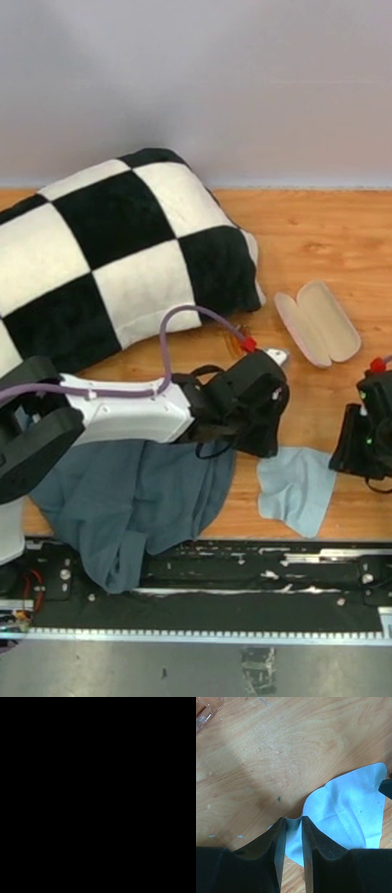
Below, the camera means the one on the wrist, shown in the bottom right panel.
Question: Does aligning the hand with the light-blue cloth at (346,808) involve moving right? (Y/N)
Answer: Y

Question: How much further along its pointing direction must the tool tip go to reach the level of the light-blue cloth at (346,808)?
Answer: 0.019m

